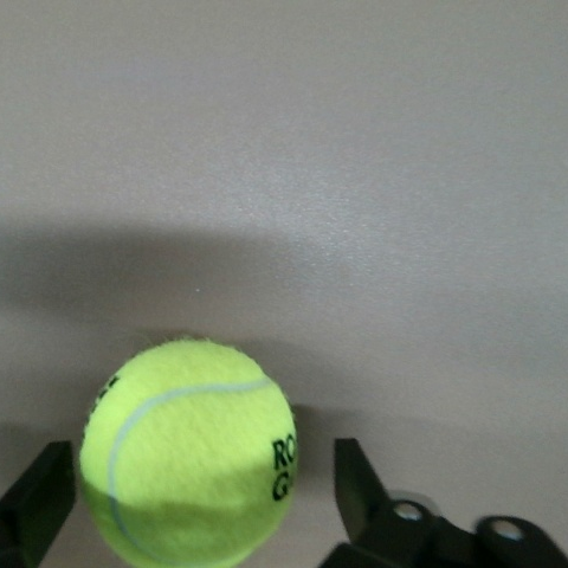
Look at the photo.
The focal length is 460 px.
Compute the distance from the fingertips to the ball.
The ball is located 38 mm from the end effector's fingertips.
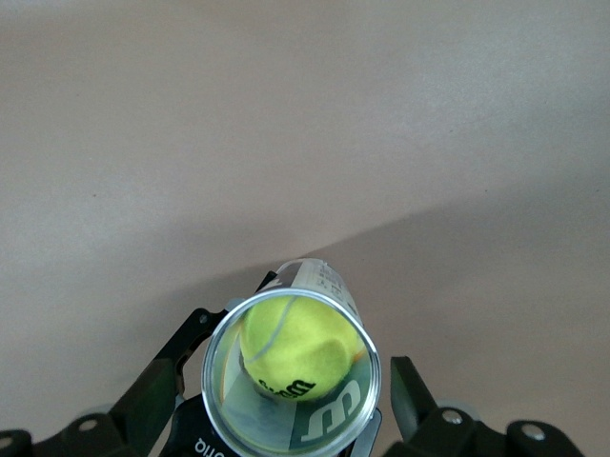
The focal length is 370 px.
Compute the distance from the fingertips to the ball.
The ball is located 25 mm from the end effector's fingertips.
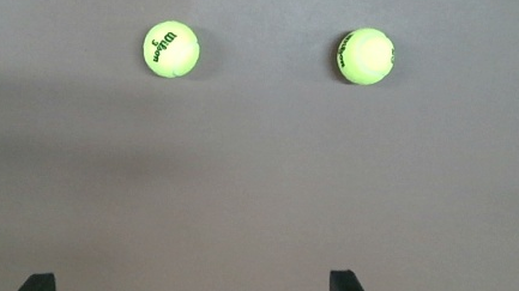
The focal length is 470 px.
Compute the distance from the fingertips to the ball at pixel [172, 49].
The ball at pixel [172, 49] is located 402 mm from the end effector's fingertips.
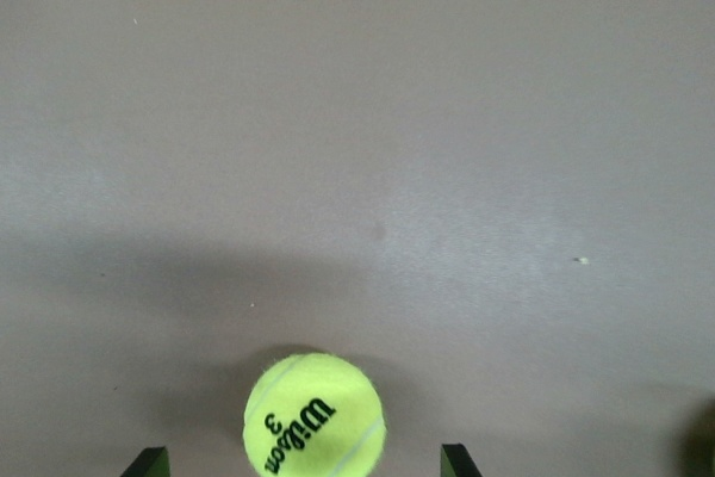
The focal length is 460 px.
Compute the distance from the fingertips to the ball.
The ball is located 28 mm from the end effector's fingertips.
